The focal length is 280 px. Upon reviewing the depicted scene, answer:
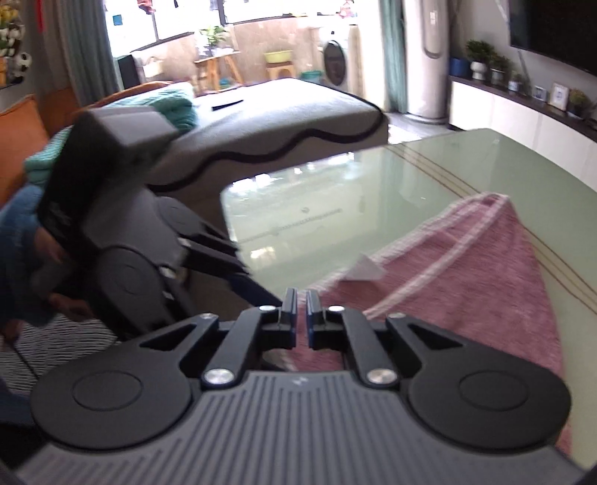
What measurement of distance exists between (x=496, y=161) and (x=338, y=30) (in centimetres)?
238.8

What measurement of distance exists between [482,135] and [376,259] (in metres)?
0.480

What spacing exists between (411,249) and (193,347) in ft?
0.840

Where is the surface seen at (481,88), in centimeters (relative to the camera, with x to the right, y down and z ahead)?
(116.5, -94.6, 133.6)

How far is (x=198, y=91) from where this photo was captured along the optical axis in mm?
2455

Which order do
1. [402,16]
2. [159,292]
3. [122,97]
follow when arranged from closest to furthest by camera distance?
1. [159,292]
2. [122,97]
3. [402,16]

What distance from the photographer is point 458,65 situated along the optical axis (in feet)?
5.130

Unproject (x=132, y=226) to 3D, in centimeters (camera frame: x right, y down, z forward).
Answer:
(-10.2, -0.5, 14.6)

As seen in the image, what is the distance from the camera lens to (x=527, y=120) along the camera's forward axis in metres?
1.101

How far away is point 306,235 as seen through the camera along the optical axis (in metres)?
0.321

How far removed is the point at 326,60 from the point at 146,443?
118.62 inches

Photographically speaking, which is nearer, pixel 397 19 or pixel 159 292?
pixel 159 292

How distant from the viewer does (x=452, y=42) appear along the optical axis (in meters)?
1.589

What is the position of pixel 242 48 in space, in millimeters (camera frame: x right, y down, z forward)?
(-647, -2049, 2517)

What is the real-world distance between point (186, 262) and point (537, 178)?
55.3 centimetres

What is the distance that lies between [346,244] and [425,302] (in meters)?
0.109

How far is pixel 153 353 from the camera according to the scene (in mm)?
59

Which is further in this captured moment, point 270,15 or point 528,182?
point 270,15

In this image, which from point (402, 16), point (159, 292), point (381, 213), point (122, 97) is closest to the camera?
point (159, 292)

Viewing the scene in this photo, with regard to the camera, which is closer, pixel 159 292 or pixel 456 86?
pixel 159 292

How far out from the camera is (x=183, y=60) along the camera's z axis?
7.848 ft

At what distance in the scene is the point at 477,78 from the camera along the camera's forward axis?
1.493 m

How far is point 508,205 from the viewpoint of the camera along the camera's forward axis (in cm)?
30.3
